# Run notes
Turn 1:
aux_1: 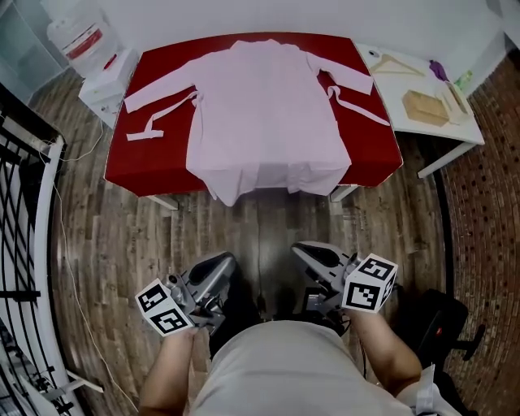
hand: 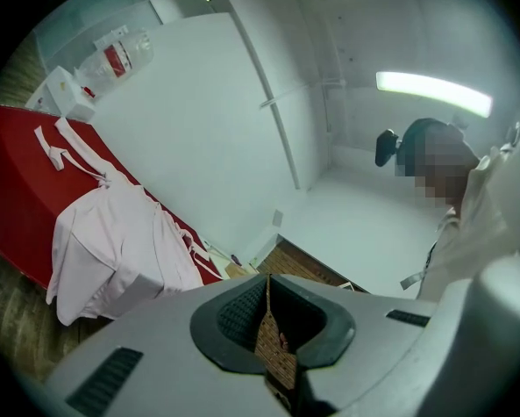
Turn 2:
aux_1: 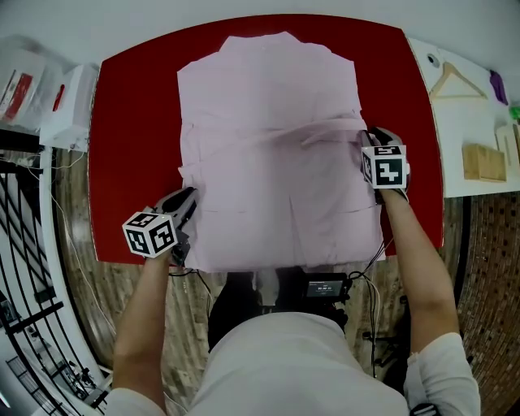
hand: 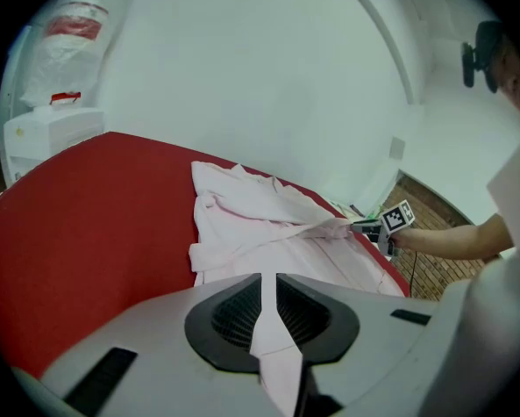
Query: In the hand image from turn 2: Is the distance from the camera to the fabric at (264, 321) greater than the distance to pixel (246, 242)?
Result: No
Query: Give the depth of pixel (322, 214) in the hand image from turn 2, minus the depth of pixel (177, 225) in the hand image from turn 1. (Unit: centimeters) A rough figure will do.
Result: -36 cm
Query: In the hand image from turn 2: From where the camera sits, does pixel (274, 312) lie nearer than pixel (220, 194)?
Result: Yes
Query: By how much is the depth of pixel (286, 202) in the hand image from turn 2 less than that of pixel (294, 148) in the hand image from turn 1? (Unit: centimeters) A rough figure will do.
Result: 109 cm
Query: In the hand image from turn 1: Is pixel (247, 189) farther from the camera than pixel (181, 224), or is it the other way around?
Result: Pixel (247, 189)
